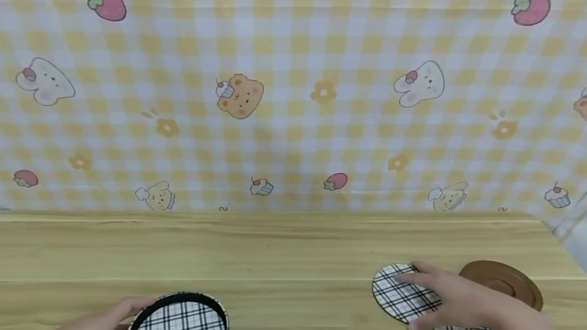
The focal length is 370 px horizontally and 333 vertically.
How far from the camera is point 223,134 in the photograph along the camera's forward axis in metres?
0.550

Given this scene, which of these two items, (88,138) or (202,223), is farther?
(202,223)

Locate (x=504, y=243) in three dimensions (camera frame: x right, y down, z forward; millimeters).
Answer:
(348, 144, 622)

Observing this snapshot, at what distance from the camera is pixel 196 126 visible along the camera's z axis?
540 millimetres

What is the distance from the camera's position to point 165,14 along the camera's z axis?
0.441 meters

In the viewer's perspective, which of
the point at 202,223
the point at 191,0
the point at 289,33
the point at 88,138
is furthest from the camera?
the point at 202,223

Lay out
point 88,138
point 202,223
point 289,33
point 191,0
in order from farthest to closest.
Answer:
point 202,223
point 88,138
point 289,33
point 191,0

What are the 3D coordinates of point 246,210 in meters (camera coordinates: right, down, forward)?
(-0.084, 0.091, 0.646)

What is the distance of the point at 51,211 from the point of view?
61.3 centimetres

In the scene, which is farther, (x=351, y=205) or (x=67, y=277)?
(x=351, y=205)

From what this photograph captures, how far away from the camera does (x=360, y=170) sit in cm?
61.5

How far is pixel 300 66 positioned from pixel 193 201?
30.5cm

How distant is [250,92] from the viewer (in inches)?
19.89

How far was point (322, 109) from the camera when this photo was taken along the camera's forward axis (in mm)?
548

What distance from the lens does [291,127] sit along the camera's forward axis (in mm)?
558

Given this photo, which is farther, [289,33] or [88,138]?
[88,138]

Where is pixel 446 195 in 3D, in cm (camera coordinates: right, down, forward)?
(26.7, 6.0, 66.3)

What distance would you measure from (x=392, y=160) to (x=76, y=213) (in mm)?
549

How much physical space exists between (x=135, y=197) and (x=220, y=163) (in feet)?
0.553

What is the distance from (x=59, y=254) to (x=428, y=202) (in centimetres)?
61.9

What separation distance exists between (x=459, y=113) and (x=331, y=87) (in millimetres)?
199

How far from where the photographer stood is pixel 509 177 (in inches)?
25.26

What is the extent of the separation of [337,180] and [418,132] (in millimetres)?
148
